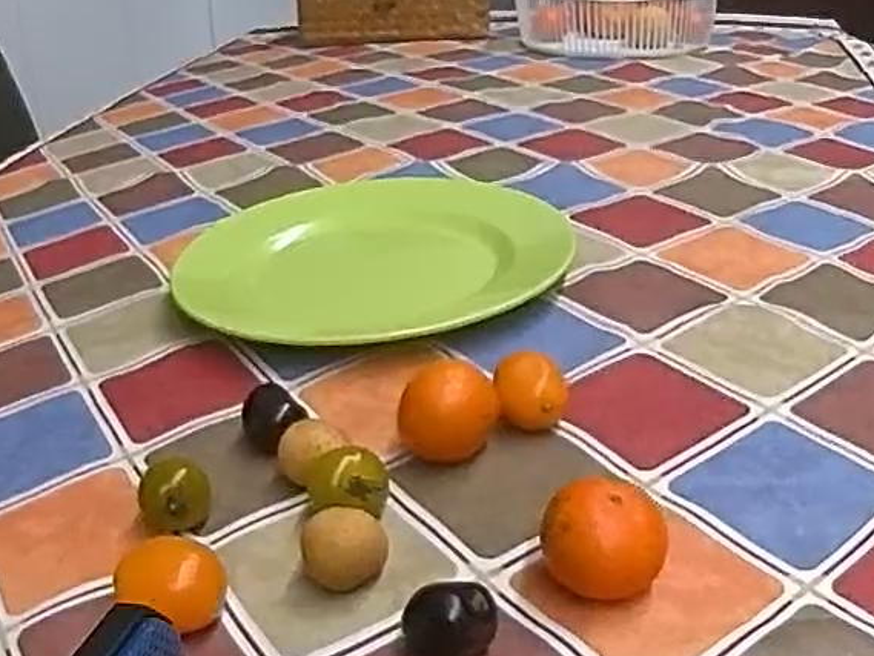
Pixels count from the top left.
Question: Based on the image, is the small orange seen at (607,543) more than 2.2 centimeters across? Yes or no?
Answer: yes

Question: which way does the small orange seen at (607,543) need to move to get to the green plate seen at (369,258)? left or right?
Answer: left

Question: The white basket seen at (599,16) stays where it is. Does the big orange seen at (172,576) need to move up or down in the image to get there?
Answer: up

